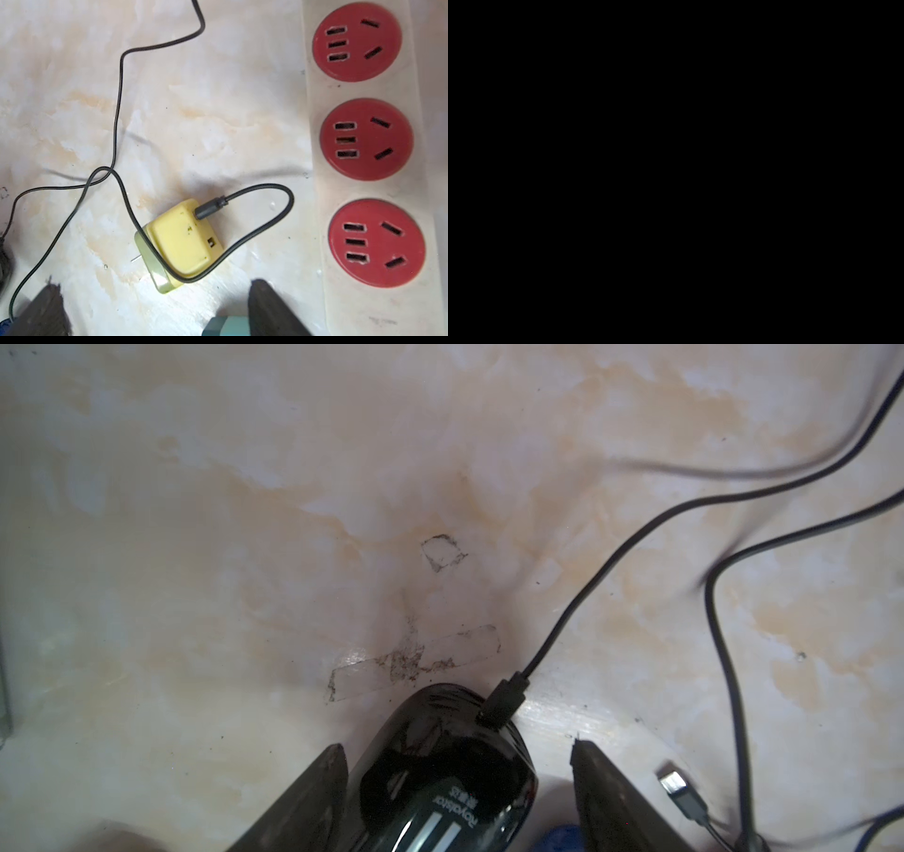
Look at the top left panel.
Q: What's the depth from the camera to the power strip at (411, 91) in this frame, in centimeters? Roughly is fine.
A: It's 16 cm away.
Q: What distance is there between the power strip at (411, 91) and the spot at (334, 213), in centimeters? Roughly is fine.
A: roughly 6 cm
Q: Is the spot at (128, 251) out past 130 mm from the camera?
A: yes
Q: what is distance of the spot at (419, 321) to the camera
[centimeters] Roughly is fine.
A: It's about 17 cm away.
